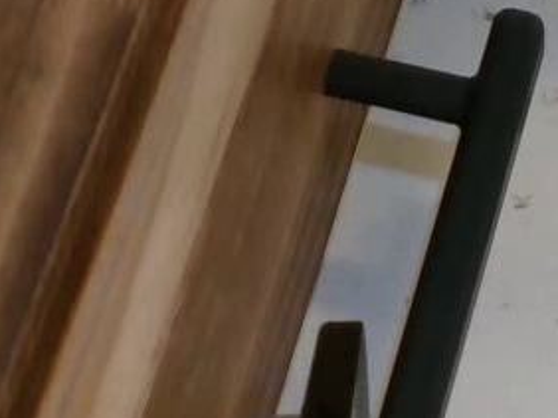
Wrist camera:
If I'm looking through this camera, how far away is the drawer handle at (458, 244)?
around 29.9 centimeters
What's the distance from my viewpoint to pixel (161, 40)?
around 27.2 centimeters
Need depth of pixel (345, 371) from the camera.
around 15.6 centimeters
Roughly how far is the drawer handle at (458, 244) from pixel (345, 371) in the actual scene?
around 14.8 centimeters
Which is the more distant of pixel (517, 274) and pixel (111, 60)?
pixel (517, 274)
